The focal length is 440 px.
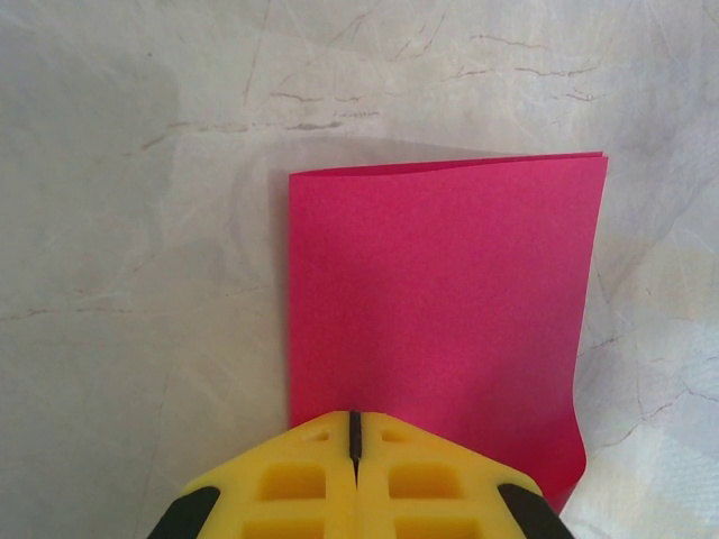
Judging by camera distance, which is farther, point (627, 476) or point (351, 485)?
point (627, 476)

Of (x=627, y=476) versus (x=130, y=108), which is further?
(x=627, y=476)

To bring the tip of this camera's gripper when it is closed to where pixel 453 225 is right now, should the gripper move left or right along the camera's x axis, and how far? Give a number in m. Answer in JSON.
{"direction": "right", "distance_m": 0.020}

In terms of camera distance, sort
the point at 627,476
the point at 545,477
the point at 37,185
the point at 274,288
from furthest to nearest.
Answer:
the point at 627,476 > the point at 545,477 > the point at 274,288 > the point at 37,185

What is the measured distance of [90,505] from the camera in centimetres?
7.0

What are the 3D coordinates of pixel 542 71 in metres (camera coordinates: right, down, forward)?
(0.043, -0.045, 0.098)

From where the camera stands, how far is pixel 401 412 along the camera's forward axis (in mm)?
100

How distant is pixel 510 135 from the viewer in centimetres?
9.8

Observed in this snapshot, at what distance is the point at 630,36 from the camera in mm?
112

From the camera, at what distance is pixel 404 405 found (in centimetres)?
10.0

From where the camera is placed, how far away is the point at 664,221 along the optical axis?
0.477 ft

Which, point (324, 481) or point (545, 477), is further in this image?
point (545, 477)

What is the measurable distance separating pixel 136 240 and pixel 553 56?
96 millimetres

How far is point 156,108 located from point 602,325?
0.460ft

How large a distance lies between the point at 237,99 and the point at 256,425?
0.057 metres

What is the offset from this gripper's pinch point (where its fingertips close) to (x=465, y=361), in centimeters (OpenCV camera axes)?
(2.6, -1.3, 1.4)

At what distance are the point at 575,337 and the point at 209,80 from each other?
121 millimetres

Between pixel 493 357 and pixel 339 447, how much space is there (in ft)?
0.179

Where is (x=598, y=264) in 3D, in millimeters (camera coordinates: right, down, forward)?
(73, -2, 131)

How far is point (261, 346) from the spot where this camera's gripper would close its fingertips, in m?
0.031

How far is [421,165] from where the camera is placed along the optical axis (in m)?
0.087

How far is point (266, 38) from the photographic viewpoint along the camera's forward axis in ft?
0.218

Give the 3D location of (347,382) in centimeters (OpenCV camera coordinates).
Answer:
(-0.1, 2.3, 8.9)

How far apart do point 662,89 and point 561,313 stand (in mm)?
71

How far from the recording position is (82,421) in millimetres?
67

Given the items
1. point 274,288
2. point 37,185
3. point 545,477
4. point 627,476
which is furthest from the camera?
point 627,476

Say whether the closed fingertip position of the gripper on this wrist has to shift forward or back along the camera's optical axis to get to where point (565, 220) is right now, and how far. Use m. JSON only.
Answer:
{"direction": "forward", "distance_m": 0.021}
